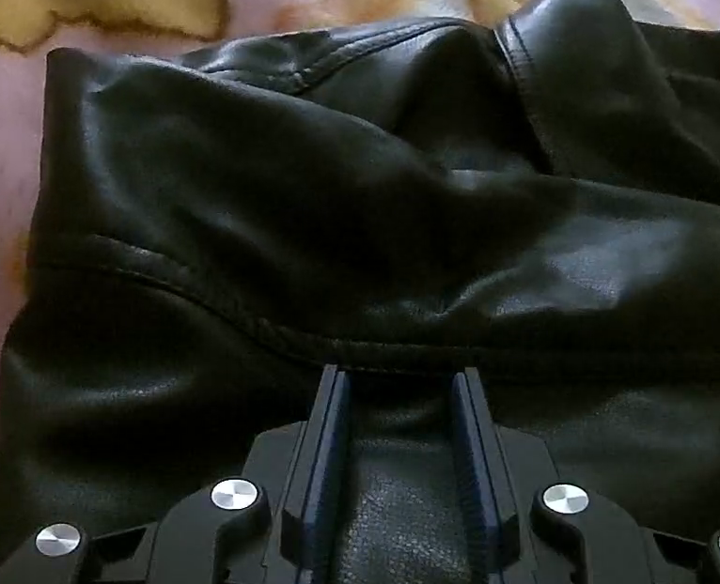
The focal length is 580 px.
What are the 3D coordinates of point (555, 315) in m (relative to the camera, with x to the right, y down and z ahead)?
(0.042, 0.005, 0.120)

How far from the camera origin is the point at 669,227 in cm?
13.2

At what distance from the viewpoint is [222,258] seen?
0.383 feet

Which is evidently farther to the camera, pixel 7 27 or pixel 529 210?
pixel 7 27

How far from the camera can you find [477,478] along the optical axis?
8.5cm

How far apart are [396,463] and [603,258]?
0.225 ft

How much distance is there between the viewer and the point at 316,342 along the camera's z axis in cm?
11.8

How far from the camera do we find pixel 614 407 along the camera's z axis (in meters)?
0.116

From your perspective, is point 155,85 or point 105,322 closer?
point 105,322

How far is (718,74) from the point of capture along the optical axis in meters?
0.235

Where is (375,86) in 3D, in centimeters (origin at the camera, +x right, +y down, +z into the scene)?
(0.4, -5.7, 15.3)

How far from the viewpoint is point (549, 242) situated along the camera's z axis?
0.436 ft

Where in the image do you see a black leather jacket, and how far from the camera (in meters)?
[398, 235], 0.128 meters

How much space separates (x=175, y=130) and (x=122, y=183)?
0.019 metres

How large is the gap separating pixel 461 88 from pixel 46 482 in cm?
15.1

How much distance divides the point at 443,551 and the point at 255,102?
103mm

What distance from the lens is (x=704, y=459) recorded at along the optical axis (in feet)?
0.346

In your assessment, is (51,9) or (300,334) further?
(51,9)
